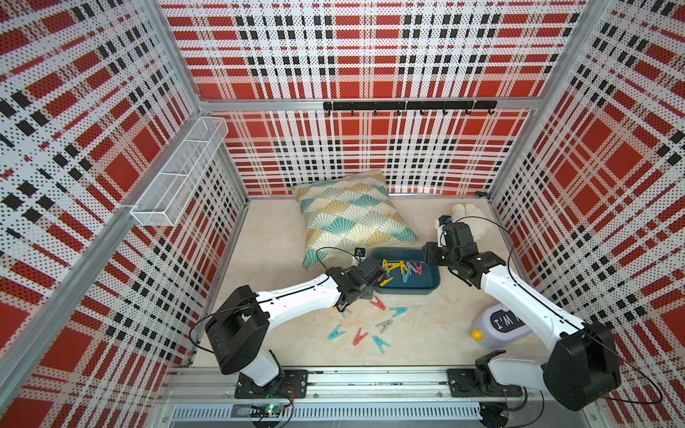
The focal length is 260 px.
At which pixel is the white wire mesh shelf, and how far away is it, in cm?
(165, 200), 70.6 cm
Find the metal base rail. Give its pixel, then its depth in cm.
(338, 398), 73.6 cm
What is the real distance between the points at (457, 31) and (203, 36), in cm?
74.9
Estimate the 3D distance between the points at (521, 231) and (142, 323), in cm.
131.8
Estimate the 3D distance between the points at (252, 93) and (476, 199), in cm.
105.1
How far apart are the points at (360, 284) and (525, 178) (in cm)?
84.0
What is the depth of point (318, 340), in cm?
84.1
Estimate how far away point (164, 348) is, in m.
0.76
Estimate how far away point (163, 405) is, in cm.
73.1
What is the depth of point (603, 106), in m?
0.71
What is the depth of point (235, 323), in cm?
47.3
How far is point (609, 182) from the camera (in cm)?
69.9
